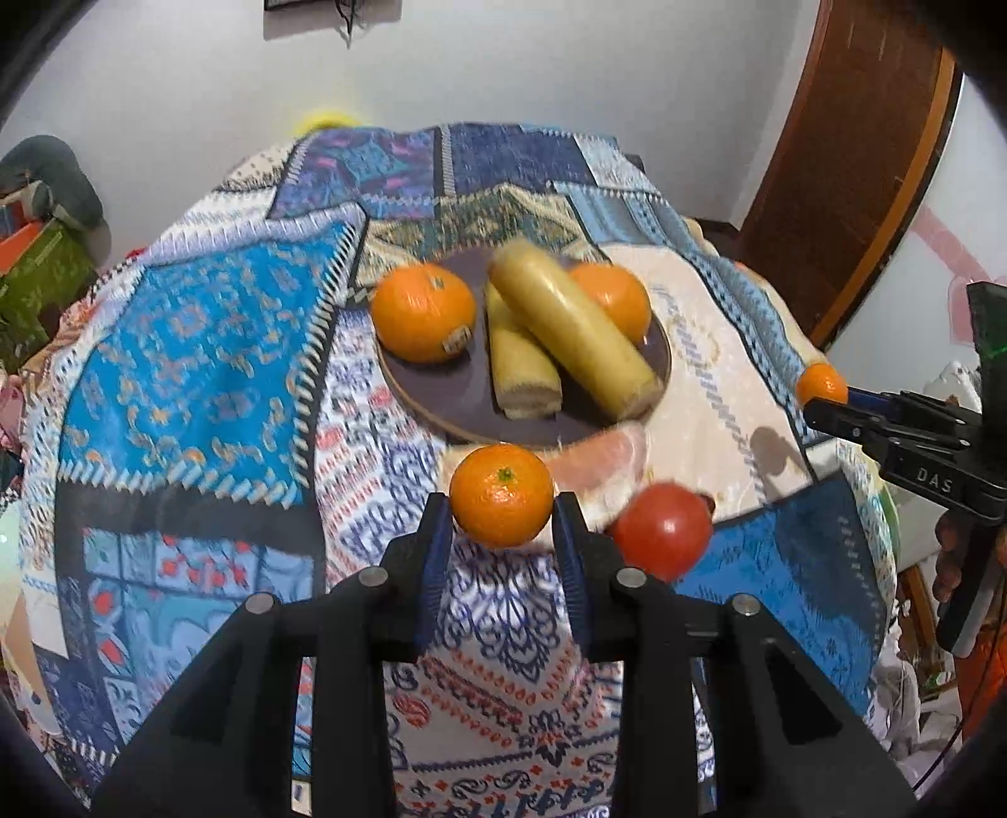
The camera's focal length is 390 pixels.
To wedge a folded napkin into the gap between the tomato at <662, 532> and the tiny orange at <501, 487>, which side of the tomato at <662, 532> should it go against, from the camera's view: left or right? left
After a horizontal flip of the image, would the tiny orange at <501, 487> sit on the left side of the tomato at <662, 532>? no
